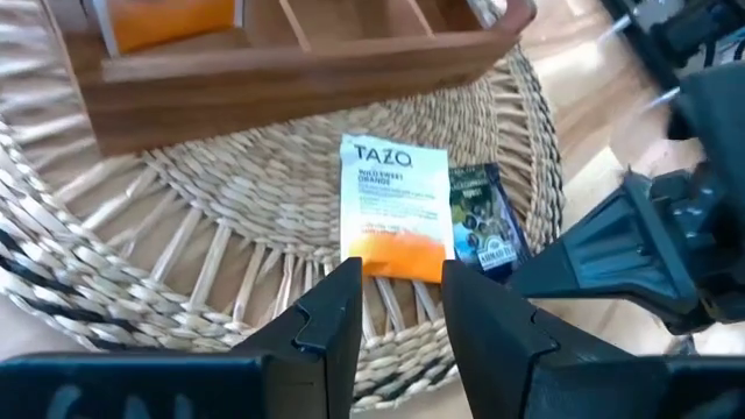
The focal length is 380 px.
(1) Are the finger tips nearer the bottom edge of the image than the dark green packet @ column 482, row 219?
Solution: Yes.
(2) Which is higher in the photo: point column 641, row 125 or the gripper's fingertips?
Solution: Point column 641, row 125.
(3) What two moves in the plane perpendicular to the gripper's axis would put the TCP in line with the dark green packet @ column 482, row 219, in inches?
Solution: right by 2.2; down by 1.1
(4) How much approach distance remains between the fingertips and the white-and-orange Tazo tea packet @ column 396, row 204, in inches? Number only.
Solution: 3.8
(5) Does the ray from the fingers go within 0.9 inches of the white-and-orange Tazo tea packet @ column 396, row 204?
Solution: Yes.
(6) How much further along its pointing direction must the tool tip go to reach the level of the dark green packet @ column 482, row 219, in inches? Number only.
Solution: 4.7
